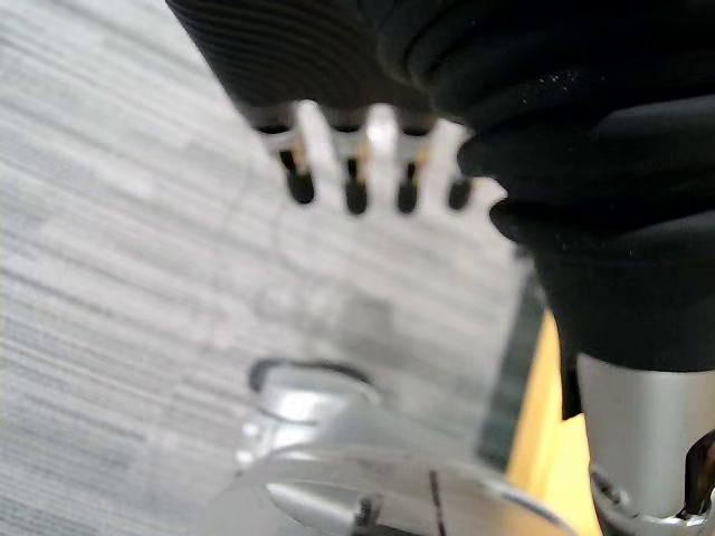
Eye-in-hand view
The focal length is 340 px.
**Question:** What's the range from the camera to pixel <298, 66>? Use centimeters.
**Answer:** 8.2 centimeters

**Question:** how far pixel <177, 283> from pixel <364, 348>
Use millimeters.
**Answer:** 313 millimeters

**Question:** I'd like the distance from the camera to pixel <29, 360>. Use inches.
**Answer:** 18.0 inches

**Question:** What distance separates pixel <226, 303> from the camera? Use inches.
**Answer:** 20.8 inches

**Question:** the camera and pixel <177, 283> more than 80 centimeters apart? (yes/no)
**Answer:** no

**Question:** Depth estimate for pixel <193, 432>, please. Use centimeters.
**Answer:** 49.0 centimeters

